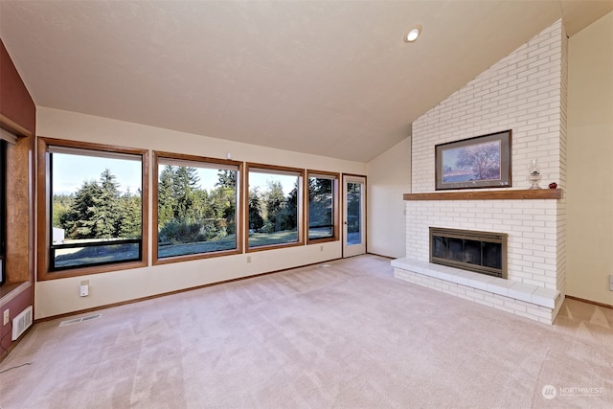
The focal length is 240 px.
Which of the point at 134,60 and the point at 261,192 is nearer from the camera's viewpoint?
the point at 134,60

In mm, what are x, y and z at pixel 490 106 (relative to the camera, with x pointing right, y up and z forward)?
(2646, 1402, 3395)

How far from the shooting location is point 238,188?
4160 mm

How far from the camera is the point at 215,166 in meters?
3.95

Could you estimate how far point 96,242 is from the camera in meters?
3.06

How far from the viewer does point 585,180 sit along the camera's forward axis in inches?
124

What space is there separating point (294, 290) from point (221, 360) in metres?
1.68

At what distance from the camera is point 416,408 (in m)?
1.52

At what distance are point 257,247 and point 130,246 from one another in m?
1.91

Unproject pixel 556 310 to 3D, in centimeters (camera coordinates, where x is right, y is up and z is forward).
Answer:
(291, -124, 276)

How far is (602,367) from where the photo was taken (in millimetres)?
1882

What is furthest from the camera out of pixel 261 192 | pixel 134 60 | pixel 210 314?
pixel 261 192

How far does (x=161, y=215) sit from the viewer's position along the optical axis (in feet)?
11.5

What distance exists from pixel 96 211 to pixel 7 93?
144 centimetres

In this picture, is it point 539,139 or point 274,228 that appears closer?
point 539,139

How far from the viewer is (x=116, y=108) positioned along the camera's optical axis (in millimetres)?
2885

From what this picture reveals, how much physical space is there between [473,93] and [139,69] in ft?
14.5

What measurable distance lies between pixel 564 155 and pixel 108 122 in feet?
19.5

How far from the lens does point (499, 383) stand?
1.72 m

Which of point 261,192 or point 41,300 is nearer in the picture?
point 41,300

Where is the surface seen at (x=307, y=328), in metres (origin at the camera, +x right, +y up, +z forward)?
(0.02, -1.31, 2.50)

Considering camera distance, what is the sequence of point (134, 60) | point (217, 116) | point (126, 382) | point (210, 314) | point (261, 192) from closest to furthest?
point (126, 382)
point (134, 60)
point (210, 314)
point (217, 116)
point (261, 192)

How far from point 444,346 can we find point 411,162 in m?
3.46
